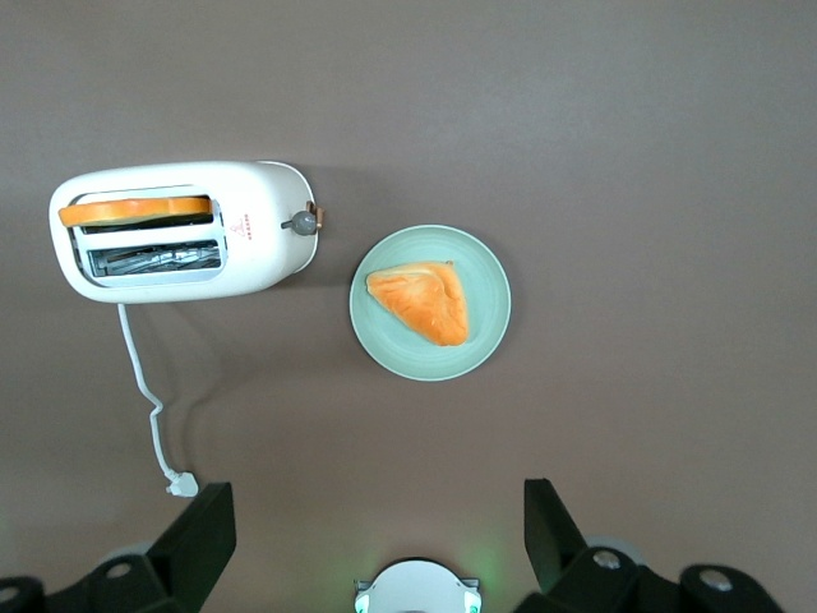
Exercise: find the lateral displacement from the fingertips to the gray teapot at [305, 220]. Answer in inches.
Roughly 3.8 in left.
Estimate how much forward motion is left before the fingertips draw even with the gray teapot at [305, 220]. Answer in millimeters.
The gray teapot at [305, 220] is 339 mm ahead.
